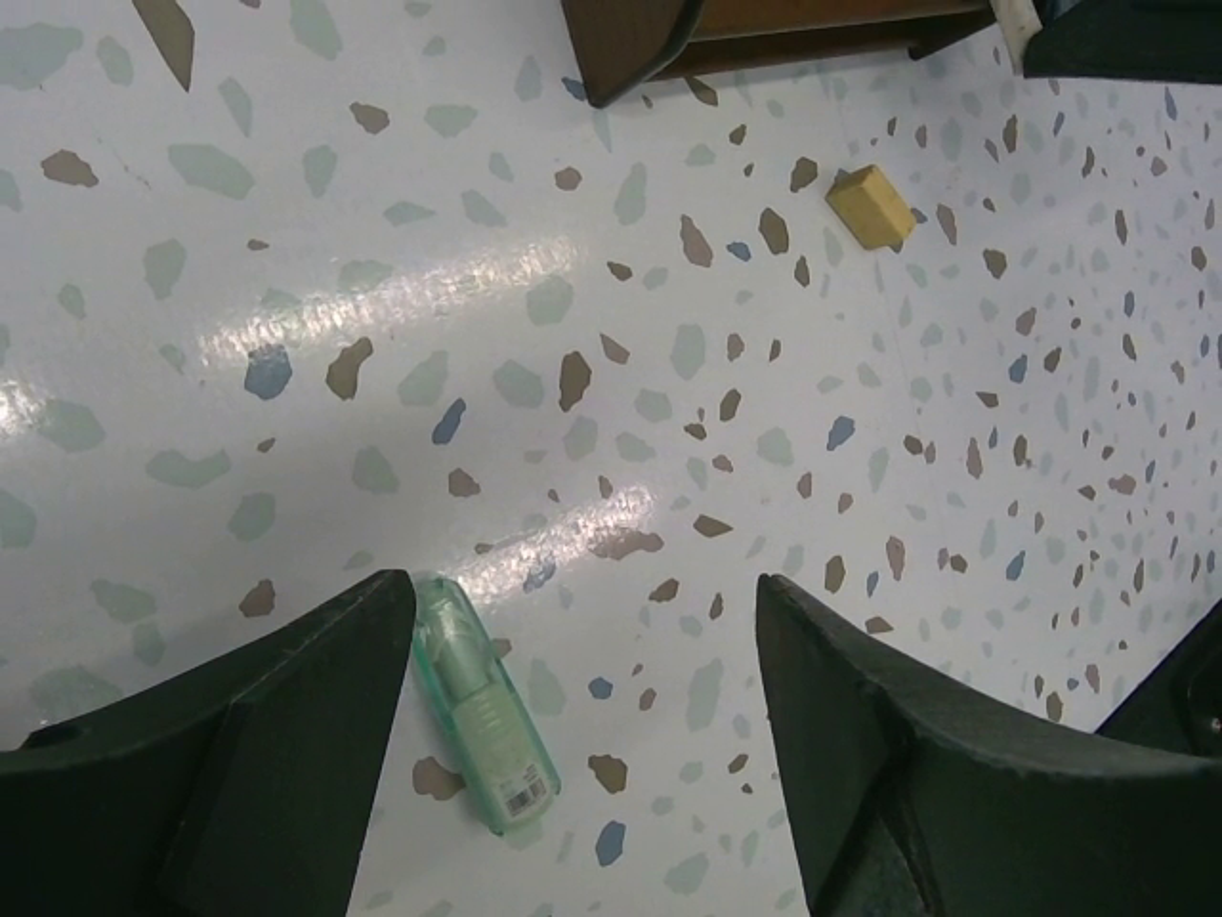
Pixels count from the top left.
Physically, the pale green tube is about 84 millimetres in length.
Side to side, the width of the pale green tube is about 25 millimetres.
